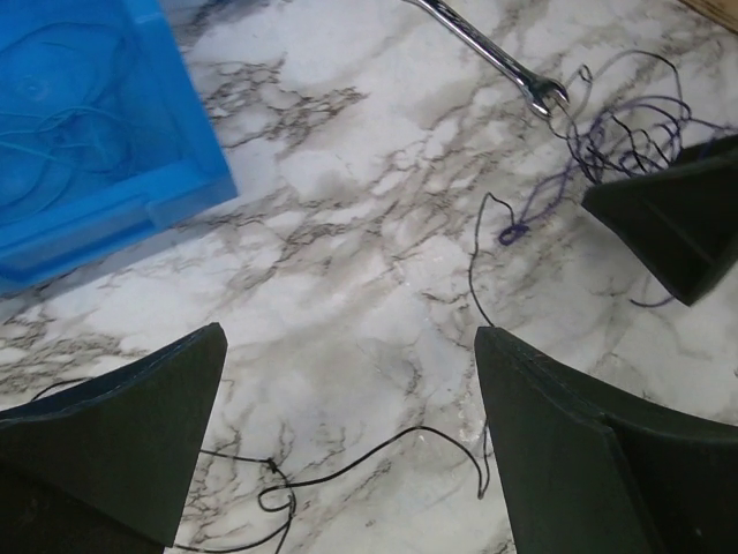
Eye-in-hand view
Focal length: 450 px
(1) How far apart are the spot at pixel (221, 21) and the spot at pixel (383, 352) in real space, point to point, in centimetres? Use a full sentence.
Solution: The spot at pixel (221, 21) and the spot at pixel (383, 352) are 22.9 cm apart.
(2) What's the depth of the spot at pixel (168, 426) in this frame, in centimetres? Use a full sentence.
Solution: Relative to the camera, the spot at pixel (168, 426) sits at a depth of 10.6 cm.
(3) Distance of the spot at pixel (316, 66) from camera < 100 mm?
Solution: No
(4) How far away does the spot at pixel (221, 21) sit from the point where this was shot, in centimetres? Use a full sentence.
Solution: The camera is separated from the spot at pixel (221, 21) by 28.1 cm.
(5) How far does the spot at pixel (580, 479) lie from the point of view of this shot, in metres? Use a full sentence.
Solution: Relative to the camera, the spot at pixel (580, 479) sits at a depth of 0.079 m.
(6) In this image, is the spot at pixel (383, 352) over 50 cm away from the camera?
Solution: No
